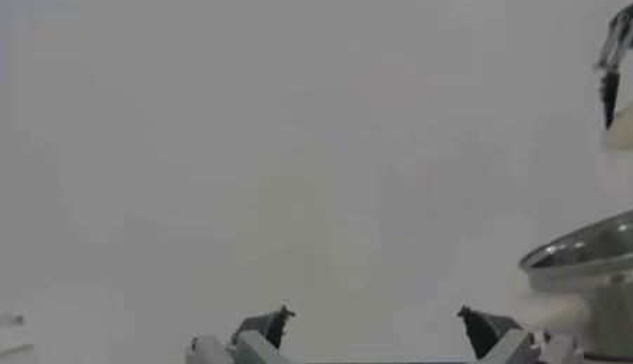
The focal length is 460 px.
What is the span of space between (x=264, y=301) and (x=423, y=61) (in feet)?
1.314

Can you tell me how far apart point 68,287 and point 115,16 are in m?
0.381

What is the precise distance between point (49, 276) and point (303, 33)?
0.491m

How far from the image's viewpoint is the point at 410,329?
0.629 meters

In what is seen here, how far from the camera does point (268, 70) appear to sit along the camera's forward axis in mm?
655

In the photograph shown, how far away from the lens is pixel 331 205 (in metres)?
0.643

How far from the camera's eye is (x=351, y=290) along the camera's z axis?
0.637 meters

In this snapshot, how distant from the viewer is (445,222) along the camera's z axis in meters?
0.633

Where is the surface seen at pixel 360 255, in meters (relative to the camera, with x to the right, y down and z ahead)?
(0.062, 0.102, 0.638)

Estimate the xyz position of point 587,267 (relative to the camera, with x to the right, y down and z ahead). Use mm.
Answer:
(190, 60, 305)

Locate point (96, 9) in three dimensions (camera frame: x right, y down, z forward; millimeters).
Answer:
(-300, -235, 668)

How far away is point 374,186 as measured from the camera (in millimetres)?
640

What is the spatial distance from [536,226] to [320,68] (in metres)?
0.375

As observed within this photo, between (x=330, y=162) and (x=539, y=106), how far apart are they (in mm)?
306

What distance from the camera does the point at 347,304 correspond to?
25.07 inches

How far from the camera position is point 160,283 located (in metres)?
0.655

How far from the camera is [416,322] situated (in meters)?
0.629

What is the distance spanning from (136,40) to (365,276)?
17.85 inches
